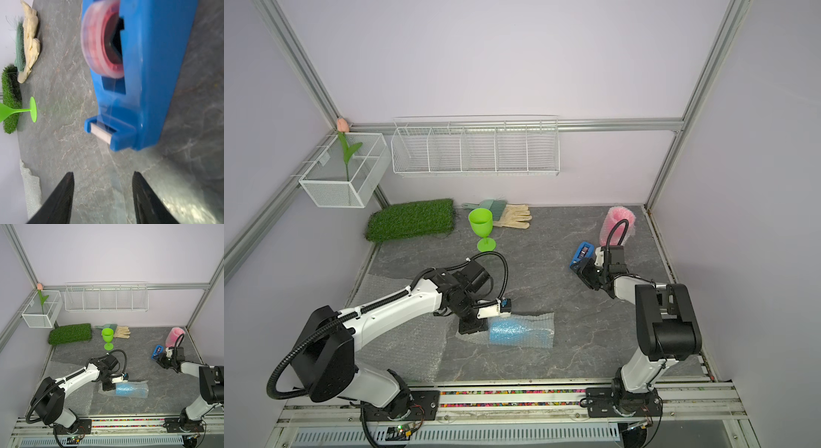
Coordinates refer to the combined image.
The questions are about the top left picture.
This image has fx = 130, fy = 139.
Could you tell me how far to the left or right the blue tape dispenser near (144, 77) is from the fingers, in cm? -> right: 2 centimeters
